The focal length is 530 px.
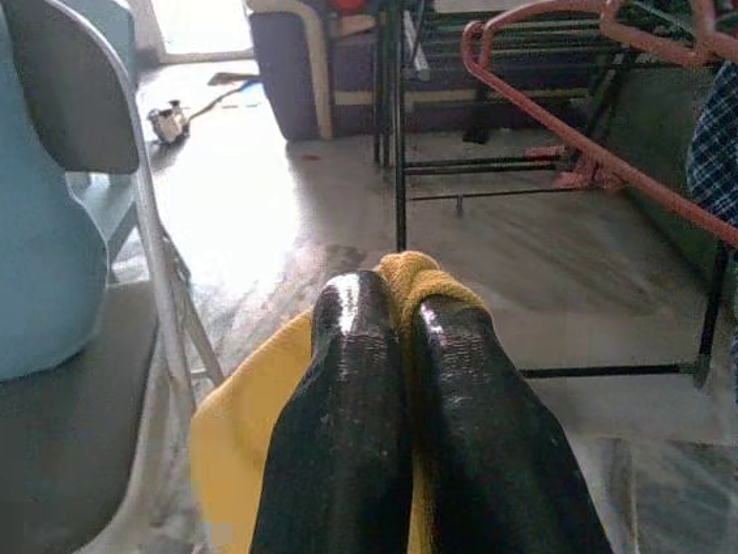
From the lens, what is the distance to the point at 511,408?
61 millimetres

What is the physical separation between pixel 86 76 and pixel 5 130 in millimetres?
95

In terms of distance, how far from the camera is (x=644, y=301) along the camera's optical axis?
3.910ft

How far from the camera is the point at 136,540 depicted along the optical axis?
44.3 centimetres

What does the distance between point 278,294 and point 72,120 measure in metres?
0.76

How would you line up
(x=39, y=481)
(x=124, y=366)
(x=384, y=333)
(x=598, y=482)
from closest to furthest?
(x=384, y=333) → (x=39, y=481) → (x=124, y=366) → (x=598, y=482)

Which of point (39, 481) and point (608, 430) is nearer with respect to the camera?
point (39, 481)

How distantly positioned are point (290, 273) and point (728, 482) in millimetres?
949

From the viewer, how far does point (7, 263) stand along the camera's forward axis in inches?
19.19

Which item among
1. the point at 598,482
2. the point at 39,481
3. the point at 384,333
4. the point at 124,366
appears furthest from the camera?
the point at 598,482

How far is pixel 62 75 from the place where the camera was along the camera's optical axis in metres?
0.51

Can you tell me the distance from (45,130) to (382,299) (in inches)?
21.86

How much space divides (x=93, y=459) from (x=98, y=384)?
0.09 metres

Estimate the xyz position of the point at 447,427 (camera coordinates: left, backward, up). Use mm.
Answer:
(-9, -62, -17)

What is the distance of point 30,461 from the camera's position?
0.47m

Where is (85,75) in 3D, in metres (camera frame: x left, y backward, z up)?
(0.277, -0.512, 0.197)

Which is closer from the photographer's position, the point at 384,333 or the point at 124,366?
the point at 384,333

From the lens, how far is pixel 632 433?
937mm

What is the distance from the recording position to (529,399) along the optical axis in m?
0.06

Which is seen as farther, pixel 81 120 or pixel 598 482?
pixel 598 482

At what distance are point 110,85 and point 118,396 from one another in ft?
1.01

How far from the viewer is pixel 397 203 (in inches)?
34.87

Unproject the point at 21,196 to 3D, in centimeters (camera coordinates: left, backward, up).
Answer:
(31.5, -47.6, 7.3)
